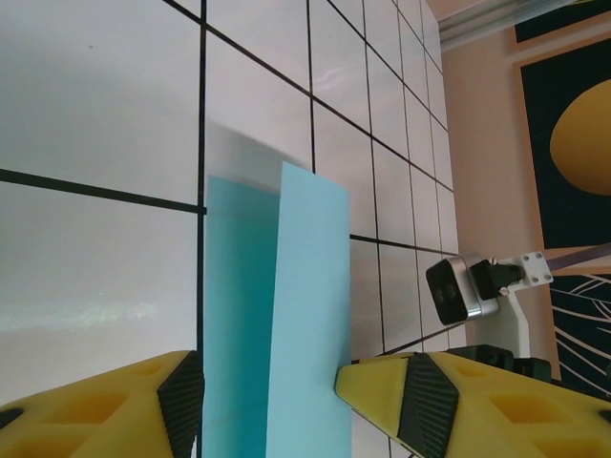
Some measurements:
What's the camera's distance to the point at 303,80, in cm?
27.2 centimetres
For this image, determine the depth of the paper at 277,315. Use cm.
17.2 centimetres
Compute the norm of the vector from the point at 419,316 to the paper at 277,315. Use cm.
28.2 centimetres
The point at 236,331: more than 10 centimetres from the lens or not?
yes
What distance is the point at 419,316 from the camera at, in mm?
412 millimetres
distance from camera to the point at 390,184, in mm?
386 millimetres
